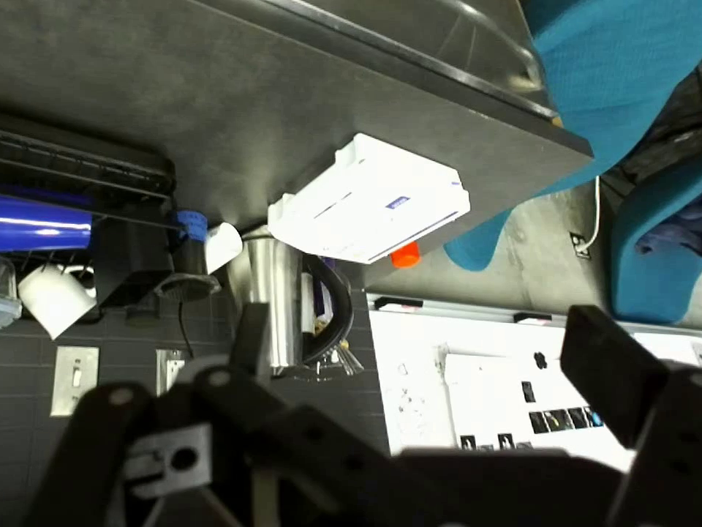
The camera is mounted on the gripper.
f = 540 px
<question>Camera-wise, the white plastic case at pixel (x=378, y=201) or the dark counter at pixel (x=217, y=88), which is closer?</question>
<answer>The dark counter</answer>
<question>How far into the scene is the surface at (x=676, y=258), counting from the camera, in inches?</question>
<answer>About 97.2 inches</answer>
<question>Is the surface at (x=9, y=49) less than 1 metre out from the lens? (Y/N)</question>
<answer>Y</answer>
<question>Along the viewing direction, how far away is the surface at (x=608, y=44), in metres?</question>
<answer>About 1.308 metres</answer>
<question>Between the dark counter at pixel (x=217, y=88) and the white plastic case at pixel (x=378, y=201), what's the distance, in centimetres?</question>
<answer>About 29.5 centimetres</answer>
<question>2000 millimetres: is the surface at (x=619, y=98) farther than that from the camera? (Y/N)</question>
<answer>N</answer>
